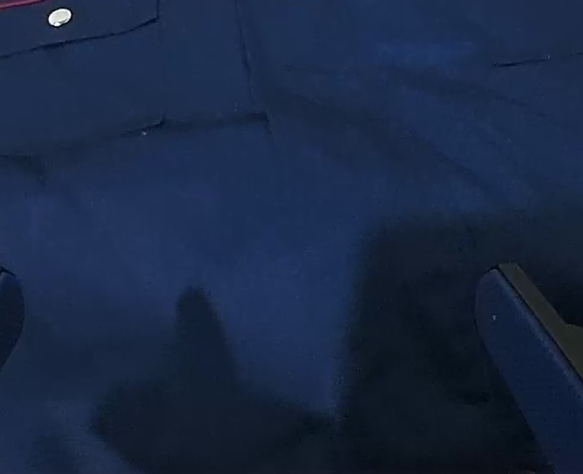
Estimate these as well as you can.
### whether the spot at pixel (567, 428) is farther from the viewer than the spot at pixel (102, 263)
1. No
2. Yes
1

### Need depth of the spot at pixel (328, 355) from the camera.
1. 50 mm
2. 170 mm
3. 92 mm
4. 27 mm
2

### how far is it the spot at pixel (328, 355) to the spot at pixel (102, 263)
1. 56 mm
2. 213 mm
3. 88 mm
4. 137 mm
3

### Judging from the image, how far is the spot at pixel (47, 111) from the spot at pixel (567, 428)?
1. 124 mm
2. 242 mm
2

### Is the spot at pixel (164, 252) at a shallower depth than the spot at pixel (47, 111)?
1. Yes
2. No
1

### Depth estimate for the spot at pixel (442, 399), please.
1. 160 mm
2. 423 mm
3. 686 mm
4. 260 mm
1

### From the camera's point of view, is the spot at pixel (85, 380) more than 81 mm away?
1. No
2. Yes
2

